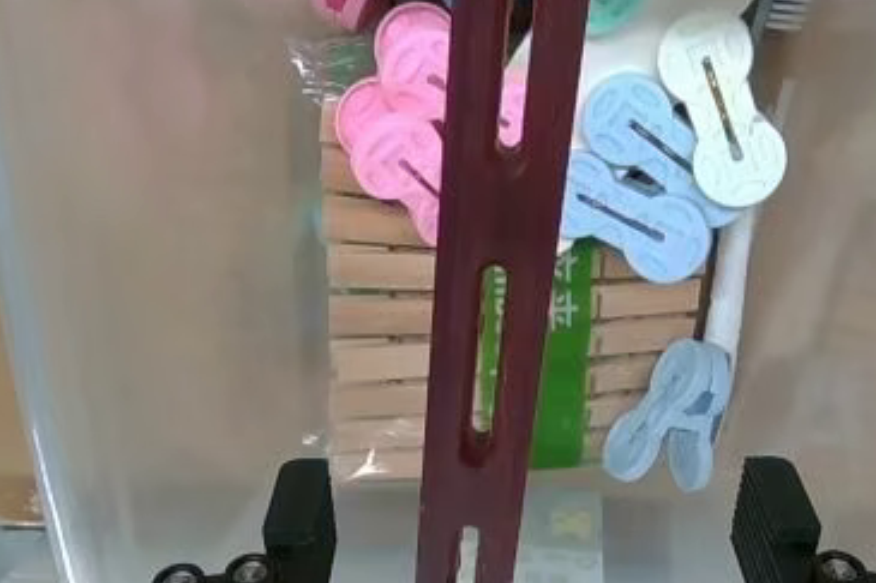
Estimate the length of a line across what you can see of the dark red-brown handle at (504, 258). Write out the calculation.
True size ≈ 1.7 cm
Endpoints: (437, 253), (552, 262)
Apparent size = √((552 - 437)² + (262 - 253)²) = 115 px
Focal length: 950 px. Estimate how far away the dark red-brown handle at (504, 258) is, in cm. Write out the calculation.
Depth = focal length × true size / apparent size = 950 × 1.7 / 115 = 14.0 cm
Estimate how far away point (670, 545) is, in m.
0.350
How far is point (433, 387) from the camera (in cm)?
15.1
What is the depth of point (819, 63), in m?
0.273
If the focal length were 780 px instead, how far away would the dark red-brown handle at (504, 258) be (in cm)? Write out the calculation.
Depth = focal length × true size / apparent size = 780 × 1.7 / 115 = 11.5 cm
